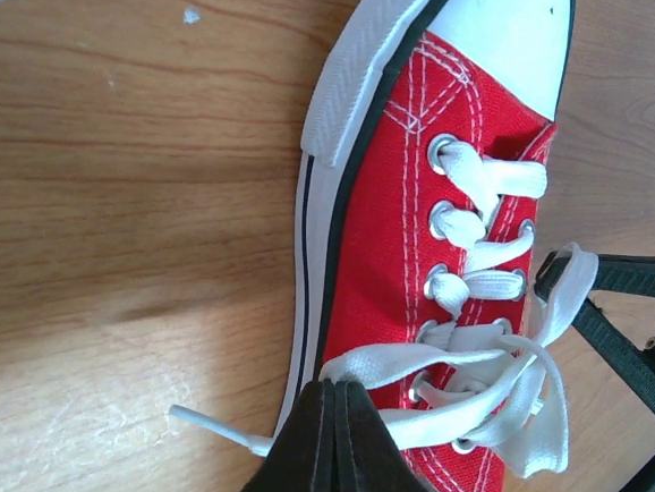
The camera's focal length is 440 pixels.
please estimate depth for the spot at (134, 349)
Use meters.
0.116
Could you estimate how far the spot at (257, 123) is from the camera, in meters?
0.126
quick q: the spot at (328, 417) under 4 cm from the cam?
No
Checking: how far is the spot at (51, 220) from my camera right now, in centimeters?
10.1
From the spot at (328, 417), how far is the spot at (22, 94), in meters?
0.091
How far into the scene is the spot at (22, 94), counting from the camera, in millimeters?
94
